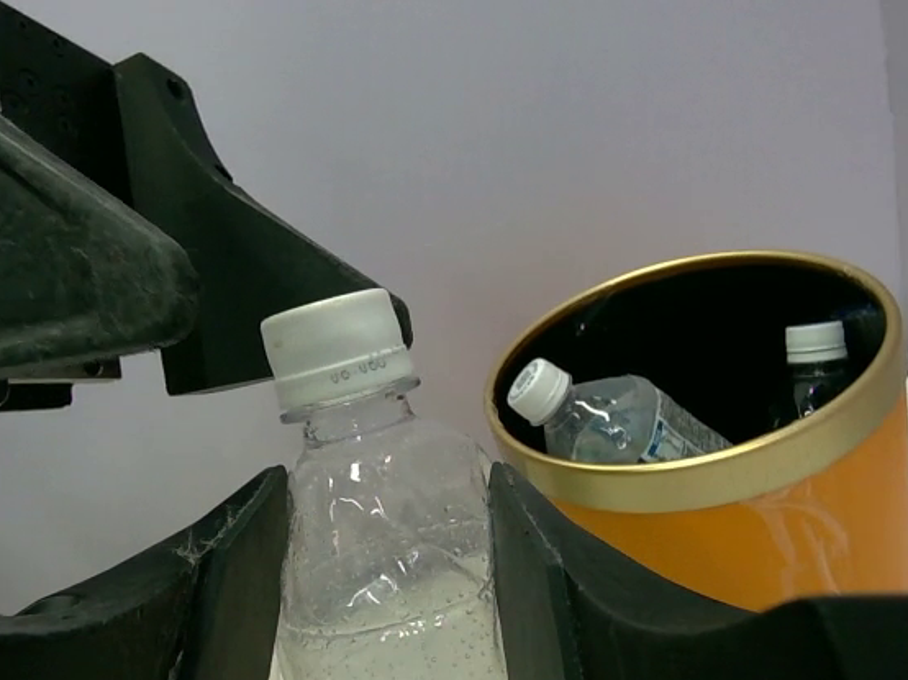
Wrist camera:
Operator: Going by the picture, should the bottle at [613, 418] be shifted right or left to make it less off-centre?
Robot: Left.
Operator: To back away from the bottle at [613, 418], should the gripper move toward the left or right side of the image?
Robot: Left.
